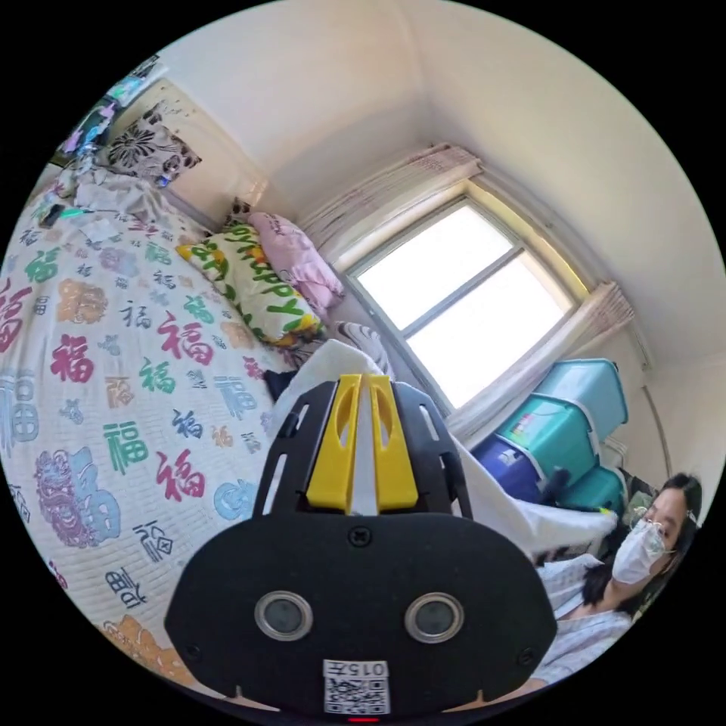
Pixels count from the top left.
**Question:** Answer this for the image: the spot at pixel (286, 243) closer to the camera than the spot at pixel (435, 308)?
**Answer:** Yep.

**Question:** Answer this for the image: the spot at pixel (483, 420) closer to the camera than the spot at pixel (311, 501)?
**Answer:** Nope.

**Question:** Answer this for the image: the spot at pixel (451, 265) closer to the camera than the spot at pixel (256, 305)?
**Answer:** Nope.

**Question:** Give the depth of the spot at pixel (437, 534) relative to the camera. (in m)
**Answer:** 0.045

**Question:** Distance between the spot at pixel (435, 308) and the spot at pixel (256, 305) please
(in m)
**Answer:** 1.257

